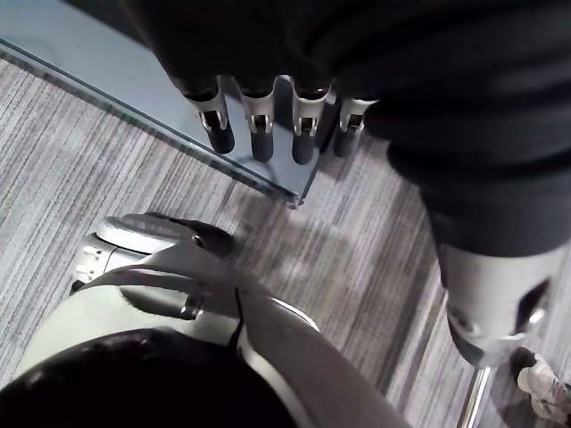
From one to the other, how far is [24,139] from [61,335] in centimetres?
58.7

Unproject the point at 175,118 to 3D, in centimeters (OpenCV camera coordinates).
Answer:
(-18.2, -16.0, 42.0)

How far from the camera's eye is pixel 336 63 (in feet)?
0.214

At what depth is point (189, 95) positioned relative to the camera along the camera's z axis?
0.110m

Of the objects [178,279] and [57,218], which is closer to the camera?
[178,279]

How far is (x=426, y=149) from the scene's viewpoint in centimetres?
6.9

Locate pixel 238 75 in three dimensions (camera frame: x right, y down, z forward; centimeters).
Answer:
(-1.8, -4.9, 9.2)

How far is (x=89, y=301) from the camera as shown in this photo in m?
0.121

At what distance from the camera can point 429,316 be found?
2.282 feet

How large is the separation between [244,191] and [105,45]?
319mm

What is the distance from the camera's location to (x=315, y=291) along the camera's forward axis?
2.046ft

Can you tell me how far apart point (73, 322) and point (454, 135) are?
0.151 m

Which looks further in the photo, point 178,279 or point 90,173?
point 90,173

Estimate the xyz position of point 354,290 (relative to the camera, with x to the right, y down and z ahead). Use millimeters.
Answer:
(145, 163, 647)

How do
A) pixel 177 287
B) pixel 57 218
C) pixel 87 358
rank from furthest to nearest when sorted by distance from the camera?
pixel 57 218, pixel 177 287, pixel 87 358

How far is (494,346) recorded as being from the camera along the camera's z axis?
0.336ft

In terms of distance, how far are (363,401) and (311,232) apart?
508 mm

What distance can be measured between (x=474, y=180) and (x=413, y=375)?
2.528 feet

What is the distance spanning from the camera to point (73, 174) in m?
0.512

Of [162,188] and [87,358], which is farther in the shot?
[162,188]

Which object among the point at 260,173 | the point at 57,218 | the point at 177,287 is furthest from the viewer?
the point at 57,218

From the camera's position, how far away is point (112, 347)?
0.105m

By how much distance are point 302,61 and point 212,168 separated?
532 millimetres
